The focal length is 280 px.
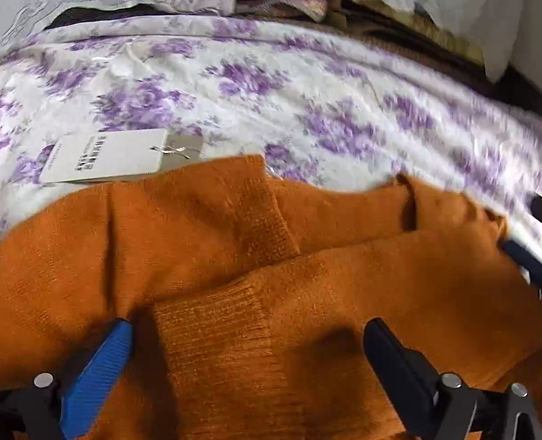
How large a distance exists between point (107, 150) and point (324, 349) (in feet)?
0.55

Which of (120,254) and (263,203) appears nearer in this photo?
(120,254)

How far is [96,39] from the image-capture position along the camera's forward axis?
21.7cm

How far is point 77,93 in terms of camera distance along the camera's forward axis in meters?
0.17

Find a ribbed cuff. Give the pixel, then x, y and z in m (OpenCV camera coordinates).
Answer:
[228,373], at (-0.014, 0.055, 0.089)

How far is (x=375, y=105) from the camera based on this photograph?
23.2cm

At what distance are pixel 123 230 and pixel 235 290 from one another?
57 mm

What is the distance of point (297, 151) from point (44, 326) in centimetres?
17.7

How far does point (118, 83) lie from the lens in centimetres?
18.4

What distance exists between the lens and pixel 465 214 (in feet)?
0.59

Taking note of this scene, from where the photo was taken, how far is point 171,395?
0.08 metres

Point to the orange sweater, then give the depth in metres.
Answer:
[206,309], 0.102 metres

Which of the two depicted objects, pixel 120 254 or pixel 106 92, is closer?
pixel 120 254

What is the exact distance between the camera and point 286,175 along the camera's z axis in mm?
172

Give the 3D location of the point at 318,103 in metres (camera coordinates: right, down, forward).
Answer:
(0.041, -0.098, 0.219)

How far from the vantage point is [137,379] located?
87 millimetres

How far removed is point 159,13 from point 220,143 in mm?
325

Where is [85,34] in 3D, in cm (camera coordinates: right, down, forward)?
(-20.1, -21.8, 21.3)
